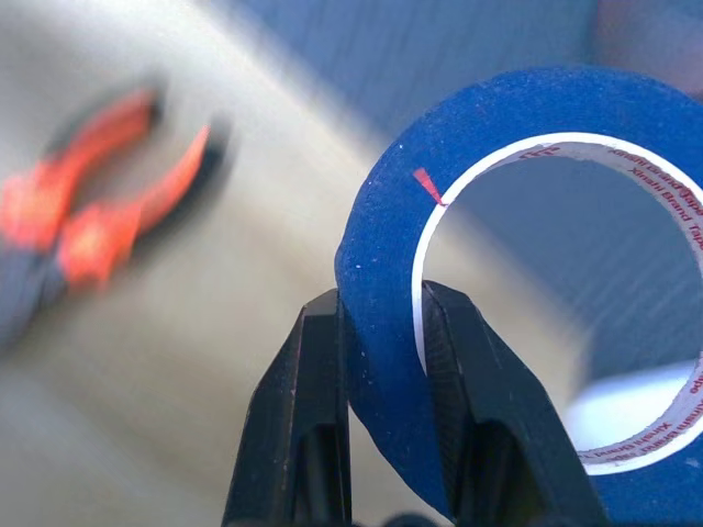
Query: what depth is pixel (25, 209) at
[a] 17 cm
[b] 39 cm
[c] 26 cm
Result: a
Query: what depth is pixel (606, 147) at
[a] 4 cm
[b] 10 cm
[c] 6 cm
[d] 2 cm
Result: b
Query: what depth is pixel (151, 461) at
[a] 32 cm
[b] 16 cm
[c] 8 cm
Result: b
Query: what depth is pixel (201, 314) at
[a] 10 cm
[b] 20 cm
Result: b
